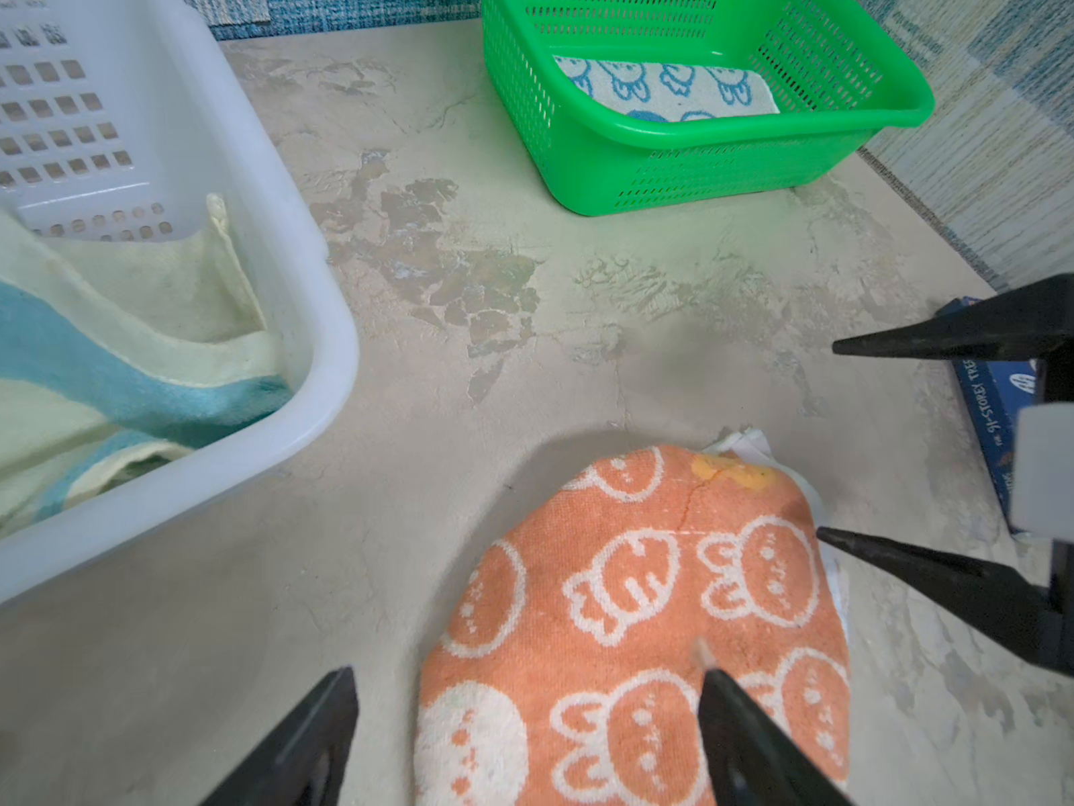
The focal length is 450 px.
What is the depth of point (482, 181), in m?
0.349
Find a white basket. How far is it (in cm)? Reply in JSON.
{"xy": [82, 115], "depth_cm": 23.7}
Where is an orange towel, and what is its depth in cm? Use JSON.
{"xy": [668, 549], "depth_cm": 21.5}
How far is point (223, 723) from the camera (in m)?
0.183
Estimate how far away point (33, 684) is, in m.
0.175
